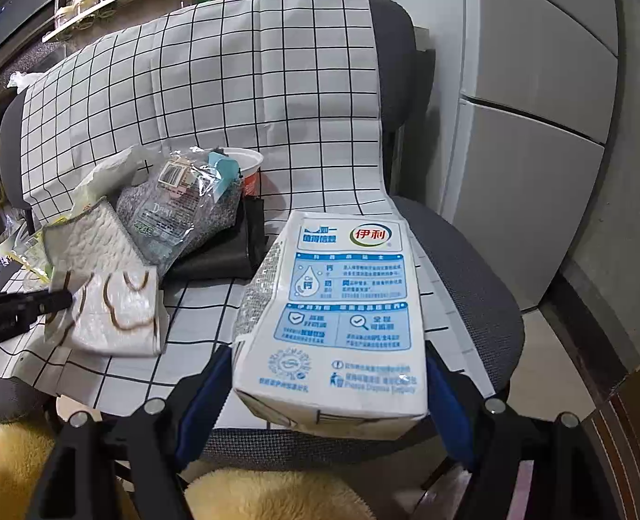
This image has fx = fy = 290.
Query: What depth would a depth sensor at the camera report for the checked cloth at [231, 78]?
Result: 34.4 cm
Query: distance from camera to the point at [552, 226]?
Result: 54.8 cm
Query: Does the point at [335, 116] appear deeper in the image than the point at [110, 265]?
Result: Yes
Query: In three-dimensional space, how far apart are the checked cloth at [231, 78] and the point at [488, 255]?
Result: 61.5 cm
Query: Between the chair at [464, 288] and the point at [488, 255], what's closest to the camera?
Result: The chair at [464, 288]
